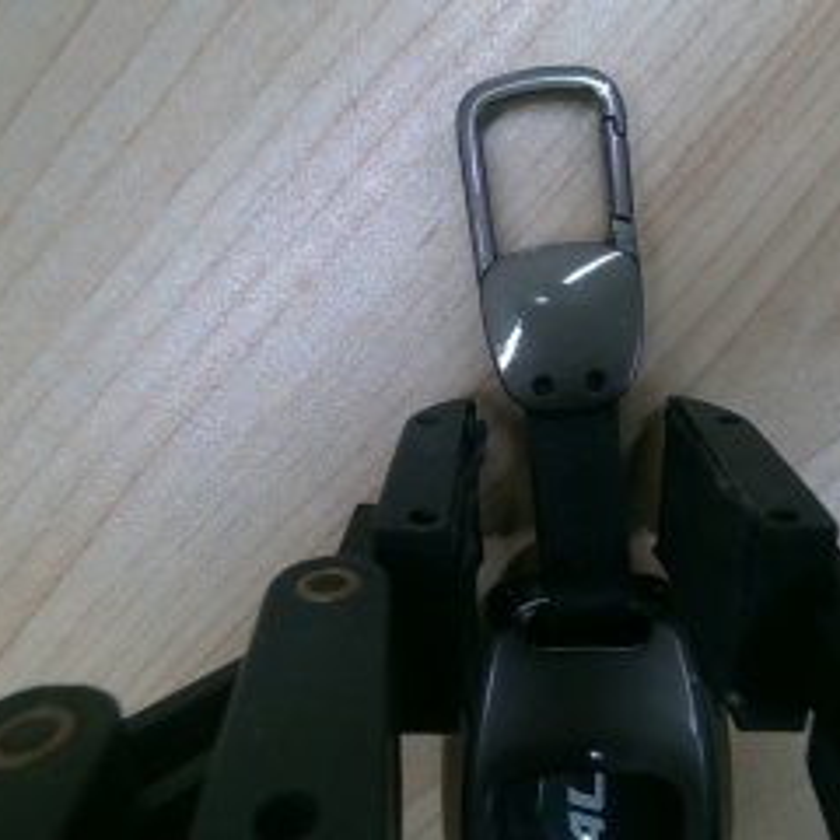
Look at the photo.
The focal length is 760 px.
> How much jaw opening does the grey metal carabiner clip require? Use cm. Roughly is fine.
around 2 centimetres
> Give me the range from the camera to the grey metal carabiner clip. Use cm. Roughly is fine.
around 8 centimetres
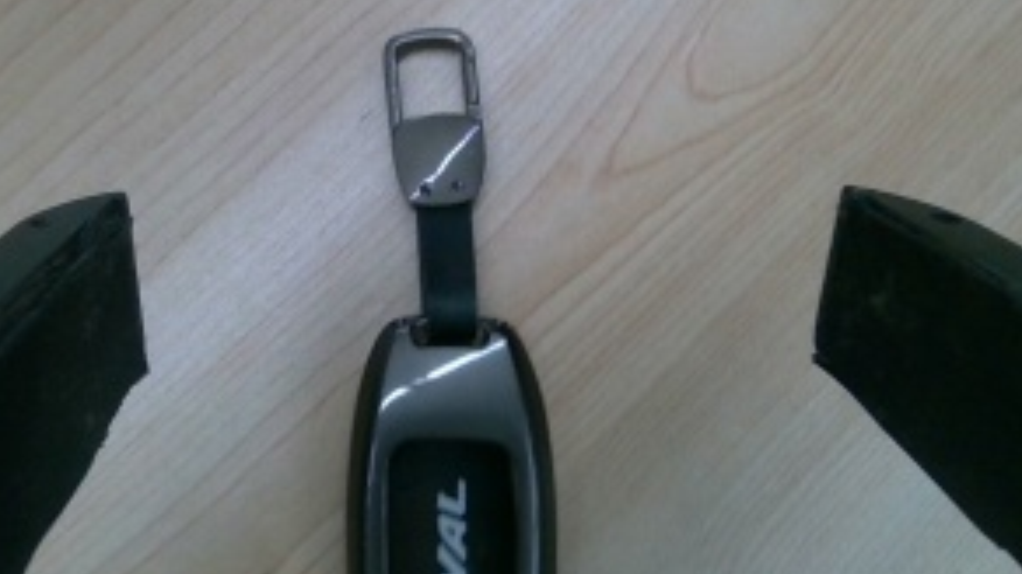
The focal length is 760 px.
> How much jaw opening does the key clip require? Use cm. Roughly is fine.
around 2 centimetres
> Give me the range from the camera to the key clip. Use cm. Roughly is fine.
around 17 centimetres
